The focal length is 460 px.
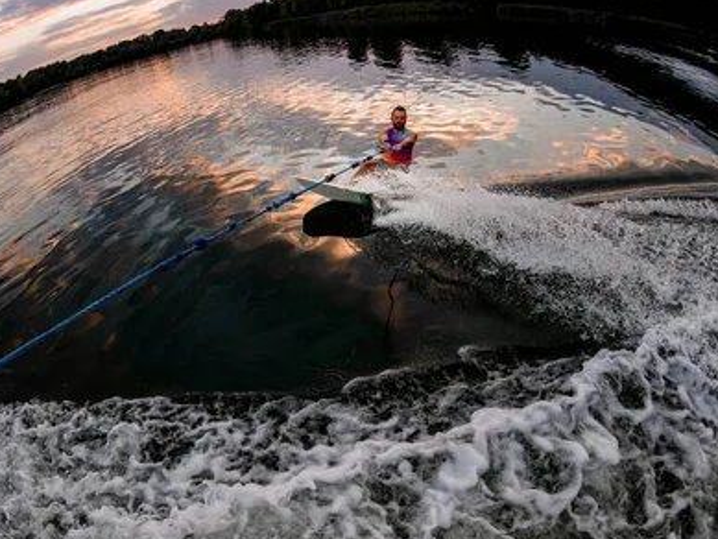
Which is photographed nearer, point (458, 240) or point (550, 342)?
point (550, 342)

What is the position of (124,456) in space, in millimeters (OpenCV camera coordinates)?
(-2608, 2080, 4730)

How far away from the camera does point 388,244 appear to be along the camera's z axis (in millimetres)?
8871

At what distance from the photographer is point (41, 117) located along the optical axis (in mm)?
40585

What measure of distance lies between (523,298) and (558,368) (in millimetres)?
1607

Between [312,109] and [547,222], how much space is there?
15255 millimetres

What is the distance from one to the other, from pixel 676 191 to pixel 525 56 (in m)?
23.1

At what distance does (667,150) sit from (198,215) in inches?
496

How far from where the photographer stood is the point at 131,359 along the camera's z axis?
6519mm

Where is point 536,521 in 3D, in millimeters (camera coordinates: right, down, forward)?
(1414, 2053, 3814)

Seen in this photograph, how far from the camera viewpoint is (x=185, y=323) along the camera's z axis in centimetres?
715

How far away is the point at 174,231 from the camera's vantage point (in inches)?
423

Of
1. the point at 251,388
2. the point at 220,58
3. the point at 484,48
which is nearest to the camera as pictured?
the point at 251,388

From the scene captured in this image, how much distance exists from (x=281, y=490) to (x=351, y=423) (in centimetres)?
112

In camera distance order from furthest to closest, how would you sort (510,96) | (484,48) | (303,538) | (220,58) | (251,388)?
(220,58) > (484,48) > (510,96) > (251,388) > (303,538)

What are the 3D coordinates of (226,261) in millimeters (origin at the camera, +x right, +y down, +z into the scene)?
(-2641, -151, 8873)

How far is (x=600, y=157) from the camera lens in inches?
521

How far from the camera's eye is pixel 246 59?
50.3 m

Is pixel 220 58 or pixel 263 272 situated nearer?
pixel 263 272

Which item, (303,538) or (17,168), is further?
(17,168)

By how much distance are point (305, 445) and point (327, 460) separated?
36 centimetres

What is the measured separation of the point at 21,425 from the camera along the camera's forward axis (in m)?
5.41

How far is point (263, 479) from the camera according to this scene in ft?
14.1
